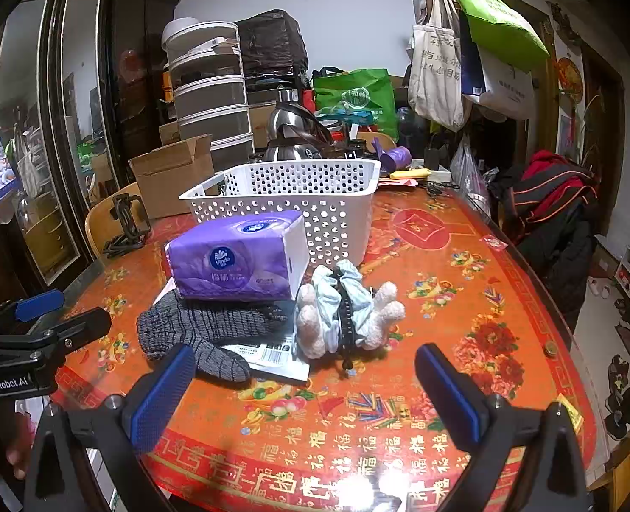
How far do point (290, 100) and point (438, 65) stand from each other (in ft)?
1.856

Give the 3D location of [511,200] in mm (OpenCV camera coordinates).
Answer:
(622, -181, 636)

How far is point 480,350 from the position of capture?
0.766ft

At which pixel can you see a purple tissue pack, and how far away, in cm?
[240,256], 21.3 cm

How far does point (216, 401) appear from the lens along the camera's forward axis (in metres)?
0.214

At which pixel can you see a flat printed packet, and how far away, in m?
(269, 355), 0.234 m

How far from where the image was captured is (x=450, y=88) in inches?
25.80

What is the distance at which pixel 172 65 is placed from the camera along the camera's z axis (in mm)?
549

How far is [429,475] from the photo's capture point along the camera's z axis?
0.137 metres

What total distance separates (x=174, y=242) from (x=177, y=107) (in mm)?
684

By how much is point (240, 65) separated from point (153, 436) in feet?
2.966

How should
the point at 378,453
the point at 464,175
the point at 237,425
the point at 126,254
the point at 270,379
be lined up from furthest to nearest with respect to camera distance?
the point at 464,175
the point at 126,254
the point at 270,379
the point at 237,425
the point at 378,453

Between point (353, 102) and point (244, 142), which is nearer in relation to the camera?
point (244, 142)

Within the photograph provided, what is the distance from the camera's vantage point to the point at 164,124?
1.067 m

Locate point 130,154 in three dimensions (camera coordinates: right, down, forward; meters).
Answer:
(-0.859, -0.491, 0.928)

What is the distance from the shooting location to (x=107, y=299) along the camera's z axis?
360mm

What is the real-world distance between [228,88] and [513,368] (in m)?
0.891

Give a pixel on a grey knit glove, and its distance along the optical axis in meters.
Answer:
(197, 328), 0.240 meters

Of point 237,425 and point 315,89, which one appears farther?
point 315,89

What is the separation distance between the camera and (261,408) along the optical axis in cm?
20.9

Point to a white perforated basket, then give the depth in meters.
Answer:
[304,198], 0.310 meters
